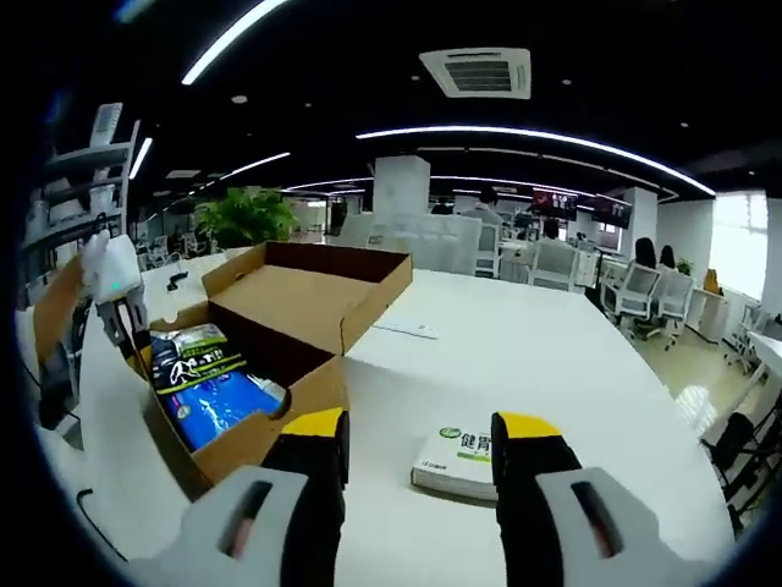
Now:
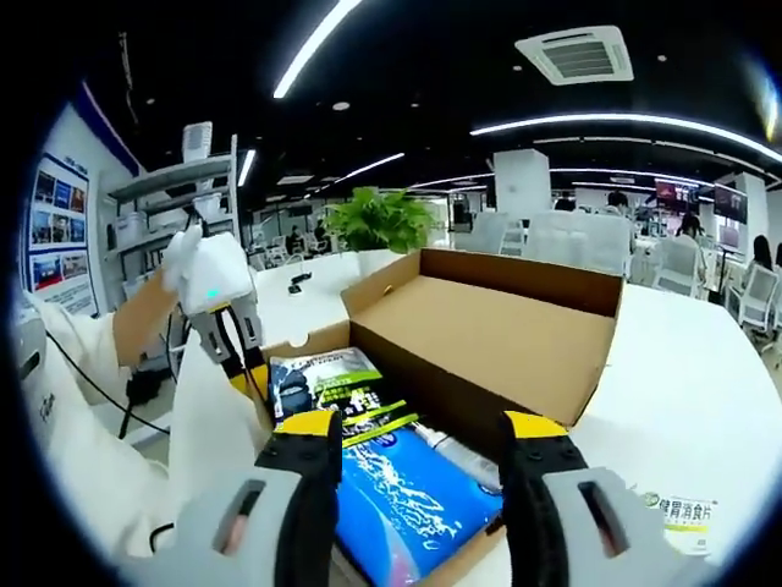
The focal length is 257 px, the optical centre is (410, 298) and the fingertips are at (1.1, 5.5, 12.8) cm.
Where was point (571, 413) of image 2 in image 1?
[343, 347]
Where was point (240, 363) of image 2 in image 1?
[131, 345]
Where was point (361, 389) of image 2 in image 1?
[211, 348]
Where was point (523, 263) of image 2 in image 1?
[343, 249]
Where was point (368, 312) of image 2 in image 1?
[222, 294]
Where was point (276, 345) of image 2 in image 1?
[154, 321]
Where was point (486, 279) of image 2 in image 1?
[315, 265]
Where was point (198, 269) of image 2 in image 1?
[106, 267]
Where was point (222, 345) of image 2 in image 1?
[119, 329]
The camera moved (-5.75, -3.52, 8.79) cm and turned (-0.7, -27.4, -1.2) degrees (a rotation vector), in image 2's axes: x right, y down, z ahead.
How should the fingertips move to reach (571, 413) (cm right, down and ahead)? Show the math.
In image 1: (343, 347)
Lens distortion: too large to triangulate
Depth by eye ≈ 13.4 cm
Right of the camera ≈ 10.7 cm
Down from the camera ≈ 7.7 cm
From the fingertips = (right, down, depth) - fingertips = (10.7, 7.7, 13.4) - (1.1, 5.5, 12.8) = (9.6, 2.2, 0.6) cm
Is that point where the fingertips would close? no
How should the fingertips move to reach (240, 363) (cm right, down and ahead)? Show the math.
In image 1: (131, 345)
Lens distortion: too large to triangulate
Depth by eye ≈ 22.9 cm
Right of the camera ≈ -18.7 cm
Down from the camera ≈ 7.1 cm
From the fingertips = (right, down, depth) - fingertips = (-18.7, 7.1, 22.9) - (1.1, 5.5, 12.8) = (-19.8, 1.6, 10.1) cm
Is that point where the fingertips would close? no
